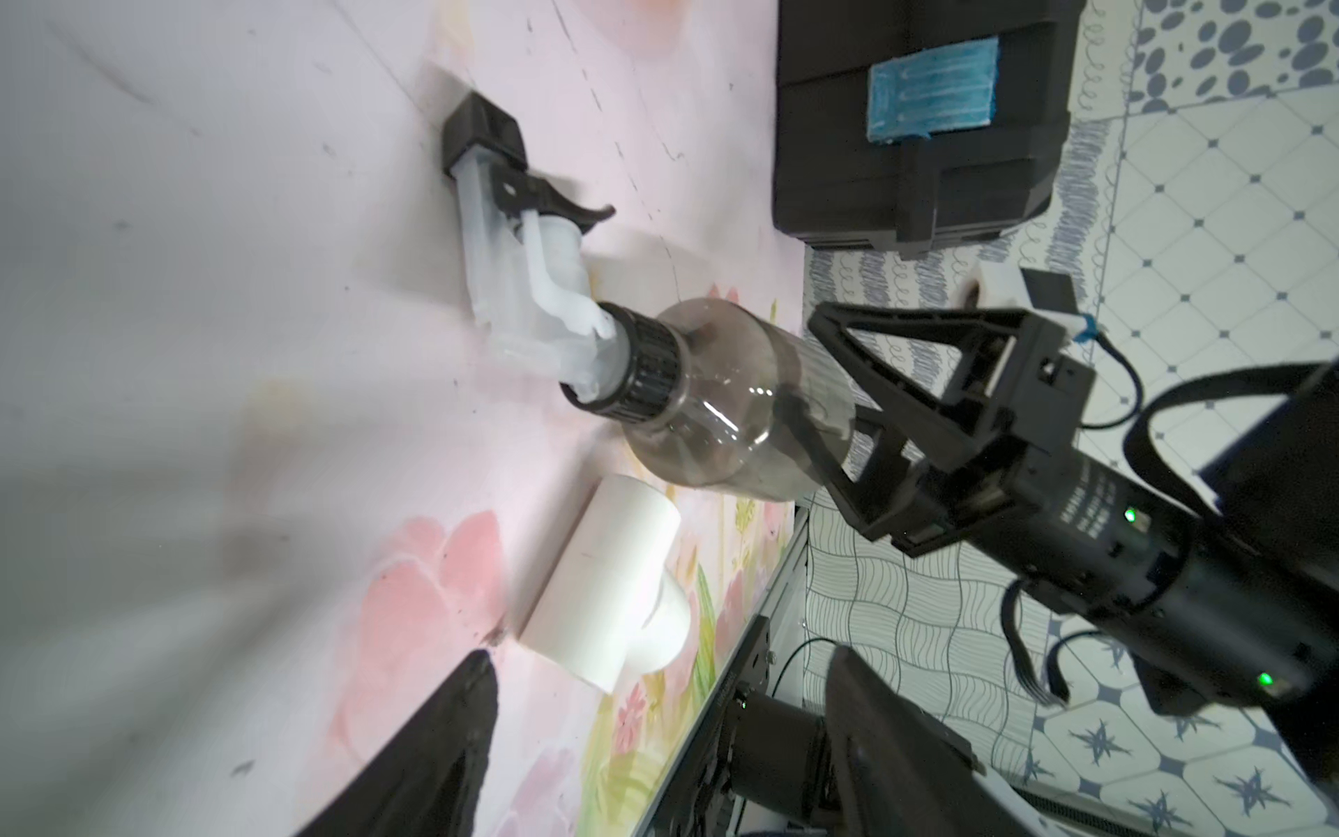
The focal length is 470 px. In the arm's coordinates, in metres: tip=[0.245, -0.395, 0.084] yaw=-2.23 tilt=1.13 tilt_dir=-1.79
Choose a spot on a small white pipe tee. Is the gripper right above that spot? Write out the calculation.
Small white pipe tee: at (617, 581)
Spot straight below the gripper: (434, 598)
Offset right in the image ≈ 0.046 m
Offset up in the image ≈ -0.006 m, ignoring height (the point only appears above the landing spot because of the viewpoint)
Image right, in the arm's axes = (cos(yaw), sin(yaw)) = (cos(-2.23), sin(-2.23)) = (-0.612, -0.790)
Image up, in the arm's axes = (-sin(yaw), cos(yaw)) = (0.790, -0.612)
Move = offset right × image right + offset up × image up = 0.046 × (-0.612, -0.790) + (-0.006) × (0.790, -0.612) = (-0.033, -0.033) m
Target = tip + move = (0.245, -0.395) + (-0.033, -0.033) = (0.212, -0.428) m
Length of the move = √((-0.033)² + (-0.033)²) = 0.047 m
Lined up (within 0.02 m)? 0.047 ≥ 0.02, so no
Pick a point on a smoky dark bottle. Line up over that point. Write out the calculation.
Smoky dark bottle: at (724, 413)
Spot straight below the gripper: (434, 598)
Offset right in the image ≈ 0.063 m
Offset up in the image ≈ 0.045 m
Image right, in the arm's axes = (cos(yaw), sin(yaw)) = (cos(-2.23), sin(-2.23)) = (-0.612, -0.790)
Image up, in the arm's axes = (-sin(yaw), cos(yaw)) = (0.790, -0.612)
Move = offset right × image right + offset up × image up = 0.063 × (-0.612, -0.790) + 0.045 × (0.790, -0.612) = (-0.003, -0.077) m
Target = tip + move = (0.245, -0.395) + (-0.003, -0.077) = (0.242, -0.472) m
Length of the move = √((-0.003)² + (-0.077)²) = 0.077 m
Lined up already (within 0.02 m)? 0.077 ≥ 0.02, so no
